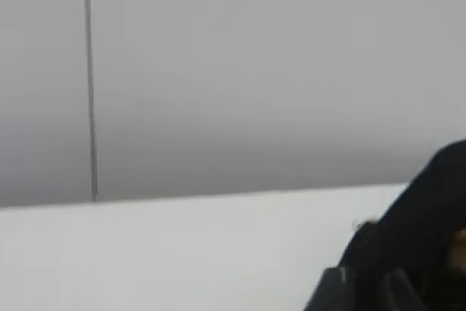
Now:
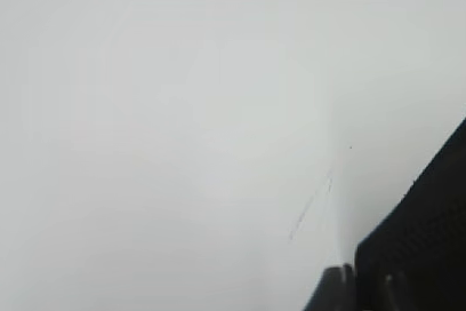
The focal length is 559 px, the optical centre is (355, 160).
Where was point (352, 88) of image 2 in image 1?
[237, 279]
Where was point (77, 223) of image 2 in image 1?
out of view
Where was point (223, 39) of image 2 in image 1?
[107, 241]
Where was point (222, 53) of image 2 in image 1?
[105, 255]
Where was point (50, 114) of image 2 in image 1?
out of view
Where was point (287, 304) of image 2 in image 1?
out of view
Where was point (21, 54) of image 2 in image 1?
out of view
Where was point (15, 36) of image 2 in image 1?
out of view
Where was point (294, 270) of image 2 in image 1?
out of view
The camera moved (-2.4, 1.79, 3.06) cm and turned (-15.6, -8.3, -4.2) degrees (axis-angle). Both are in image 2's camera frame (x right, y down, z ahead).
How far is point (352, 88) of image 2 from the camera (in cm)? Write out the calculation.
Same point in image 1: (237, 279)
Lens distortion: small
Without the rotation = (237, 279) rotated by (15.6, 8.3, 4.2) degrees = (319, 118)
Parallax in x = 319 − 352 = -33 px
Pixels from centre = 319 − 355 = -36 px
Depth = (focal length × move right − pixels from centre × move ahead) / parallax = (559 × (-2.4) − (-36) × 3.06) / (-33) = (-1341.6 − (-110.16)) / (-33) = -1231.44 / (-33) = 37.3 cm
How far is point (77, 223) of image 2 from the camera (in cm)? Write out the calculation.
Same point in image 1: out of view, so can't triangulate
Estimated depth ≈ 27.6 cm
